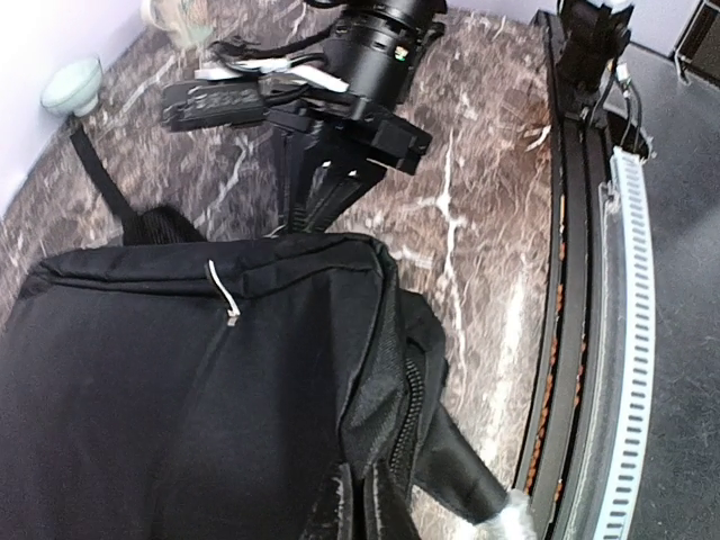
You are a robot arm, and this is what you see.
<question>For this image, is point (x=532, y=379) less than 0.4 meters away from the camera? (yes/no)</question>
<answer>yes</answer>
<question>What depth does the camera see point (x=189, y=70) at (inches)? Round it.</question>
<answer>approx. 19 inches</answer>
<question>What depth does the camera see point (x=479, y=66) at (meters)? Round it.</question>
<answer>approx. 0.45 meters</answer>
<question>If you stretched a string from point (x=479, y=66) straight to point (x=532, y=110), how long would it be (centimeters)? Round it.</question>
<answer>approx. 10 centimeters</answer>
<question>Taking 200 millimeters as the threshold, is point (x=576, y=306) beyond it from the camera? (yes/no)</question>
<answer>yes</answer>
